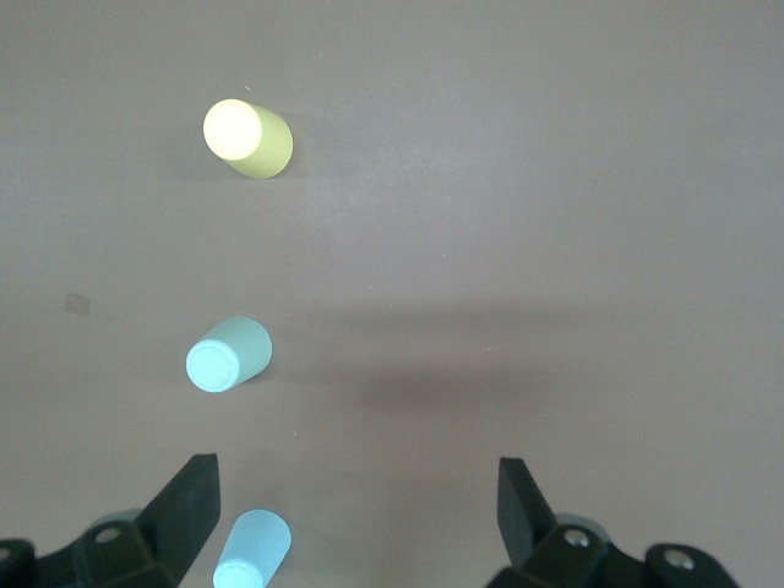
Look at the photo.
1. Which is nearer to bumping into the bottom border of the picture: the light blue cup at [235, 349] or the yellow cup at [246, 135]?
the light blue cup
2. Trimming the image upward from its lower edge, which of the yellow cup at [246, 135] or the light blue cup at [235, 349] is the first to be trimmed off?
the light blue cup
